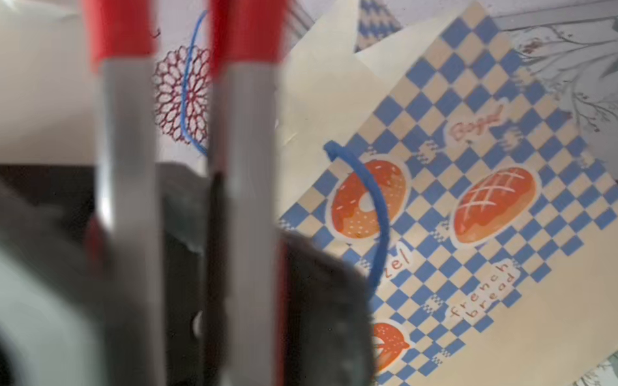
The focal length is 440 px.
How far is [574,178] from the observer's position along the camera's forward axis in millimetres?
313

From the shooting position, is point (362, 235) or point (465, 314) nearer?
point (362, 235)

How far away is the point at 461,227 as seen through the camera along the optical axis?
0.980 feet

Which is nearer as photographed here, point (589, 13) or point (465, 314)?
point (465, 314)

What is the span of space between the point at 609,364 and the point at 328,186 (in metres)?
0.277

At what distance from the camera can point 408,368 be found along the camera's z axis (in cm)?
34.1

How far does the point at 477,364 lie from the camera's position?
36.5cm

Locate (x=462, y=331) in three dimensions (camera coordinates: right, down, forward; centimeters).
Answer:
(9.7, 8.8, 34.1)

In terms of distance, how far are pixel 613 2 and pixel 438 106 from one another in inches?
16.22

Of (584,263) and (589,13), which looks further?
(589,13)

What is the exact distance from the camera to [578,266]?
34.9cm

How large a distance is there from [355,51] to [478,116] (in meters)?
0.080

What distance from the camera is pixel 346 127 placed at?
0.253 meters

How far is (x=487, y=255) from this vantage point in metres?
0.316

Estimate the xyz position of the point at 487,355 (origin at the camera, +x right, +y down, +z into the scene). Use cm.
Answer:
(11.9, 10.8, 36.3)

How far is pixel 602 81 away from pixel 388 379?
36.2 cm

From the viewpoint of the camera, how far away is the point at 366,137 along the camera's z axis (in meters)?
0.250

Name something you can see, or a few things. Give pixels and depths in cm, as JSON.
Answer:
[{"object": "bag", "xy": [495, 275], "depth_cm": 32.7}]
